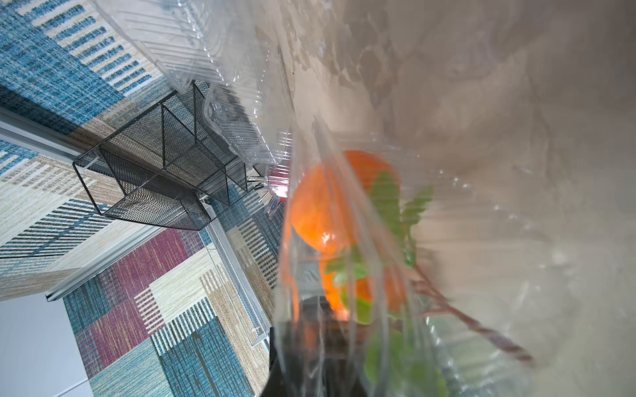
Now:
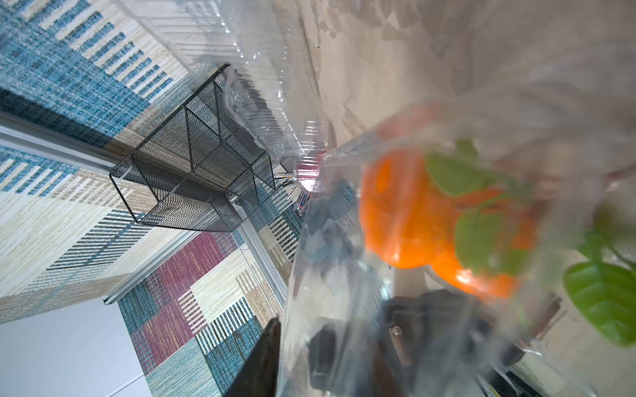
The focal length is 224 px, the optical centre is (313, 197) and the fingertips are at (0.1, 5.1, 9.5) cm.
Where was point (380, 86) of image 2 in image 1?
[338, 118]
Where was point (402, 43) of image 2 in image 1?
[351, 92]
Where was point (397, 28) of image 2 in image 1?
[348, 80]
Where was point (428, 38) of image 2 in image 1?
[367, 94]
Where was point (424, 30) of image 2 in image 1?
[365, 88]
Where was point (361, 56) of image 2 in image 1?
[324, 90]
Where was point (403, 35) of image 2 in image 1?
[352, 86]
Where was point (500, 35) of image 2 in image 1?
[410, 104]
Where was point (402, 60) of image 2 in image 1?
[352, 104]
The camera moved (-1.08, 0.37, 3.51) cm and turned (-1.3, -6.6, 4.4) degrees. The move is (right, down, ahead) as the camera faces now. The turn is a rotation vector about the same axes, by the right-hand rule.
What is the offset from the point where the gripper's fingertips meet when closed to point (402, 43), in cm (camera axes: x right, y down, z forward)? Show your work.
In image 1: (351, 92)
Lens distortion: small
Without the rotation = (351, 92) rotated by (1.3, 6.6, -4.4) degrees = (370, 79)
Disparity in y = 79 - 43 = 36 px
Pixels from centre = 79 - 197 = -118 px
Depth = (focal length × move down - pixels from centre × move ahead) / disparity = (224 × 0.37 - (-118) × 3.51) / 36 = (82.88 - (-414.18)) / 36 = 497.06 / 36 = 13.8 cm
Right of the camera ≈ 5.5 cm
Down from the camera ≈ -8.8 cm
From the fingertips = (right, down, depth) - fingertips = (5.5, -8.8, 13.8) - (0.1, 5.1, 9.5) = (5.4, -13.9, 4.3) cm
Would closing now pinch that exact spot? no
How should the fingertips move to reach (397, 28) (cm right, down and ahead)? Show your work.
In image 1: (348, 80)
Lens distortion: small
Without the rotation = (348, 80) rotated by (1.3, 6.6, -4.4) degrees = (366, 67)
Disparity in y = 67 - 28 = 39 px
Pixels from centre = 67 - 197 = -130 px
Depth = (focal length × move down - pixels from centre × move ahead) / disparity = (224 × 0.37 - (-130) × 3.51) / 39 = (82.88 - (-456.3)) / 39 = 539.18 / 39 = 13.8 cm
Right of the camera ≈ 5.1 cm
Down from the camera ≈ -9.7 cm
From the fingertips = (right, down, depth) - fingertips = (5.1, -9.7, 13.8) - (0.1, 5.1, 9.5) = (5.0, -14.8, 4.3) cm
Would closing now pinch that exact spot? no
